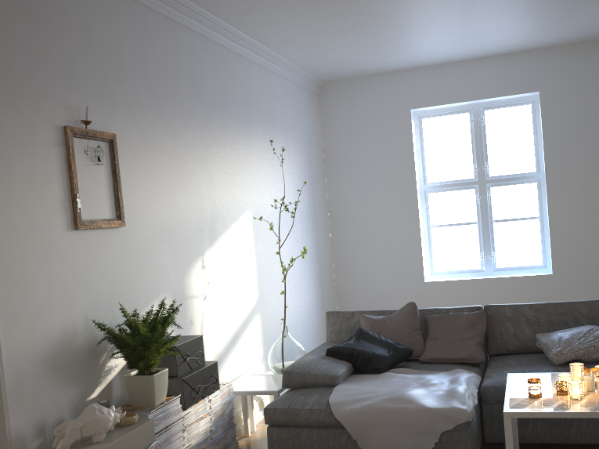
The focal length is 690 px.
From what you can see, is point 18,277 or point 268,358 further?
point 268,358

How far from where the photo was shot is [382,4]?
15.5 ft

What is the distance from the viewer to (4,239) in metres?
2.72

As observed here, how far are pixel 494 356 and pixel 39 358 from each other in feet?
9.50

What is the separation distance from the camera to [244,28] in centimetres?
499

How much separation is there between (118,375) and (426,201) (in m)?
4.45

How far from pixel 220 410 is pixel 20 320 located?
1.42 m

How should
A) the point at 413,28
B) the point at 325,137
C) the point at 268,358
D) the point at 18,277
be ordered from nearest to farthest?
the point at 18,277
the point at 268,358
the point at 413,28
the point at 325,137

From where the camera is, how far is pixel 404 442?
3.39 meters

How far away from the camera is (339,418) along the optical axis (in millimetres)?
3499

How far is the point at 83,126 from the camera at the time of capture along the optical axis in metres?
3.29

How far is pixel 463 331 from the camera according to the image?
14.5 ft

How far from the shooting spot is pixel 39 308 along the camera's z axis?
2871 mm

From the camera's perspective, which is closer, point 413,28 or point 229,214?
point 229,214

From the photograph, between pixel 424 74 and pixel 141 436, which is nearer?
pixel 141 436

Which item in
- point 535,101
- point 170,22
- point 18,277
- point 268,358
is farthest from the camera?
point 535,101

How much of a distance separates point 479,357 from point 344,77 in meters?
3.66

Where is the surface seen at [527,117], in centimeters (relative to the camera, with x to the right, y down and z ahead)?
(221, -103, 682)

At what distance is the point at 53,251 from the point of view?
3.00 m

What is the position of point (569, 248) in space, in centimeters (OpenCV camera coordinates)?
(252, 23, 649)

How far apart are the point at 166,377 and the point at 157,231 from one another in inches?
35.5

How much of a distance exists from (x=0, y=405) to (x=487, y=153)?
5435 millimetres

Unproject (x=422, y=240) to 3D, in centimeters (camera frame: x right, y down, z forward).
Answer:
(124, 16, 698)
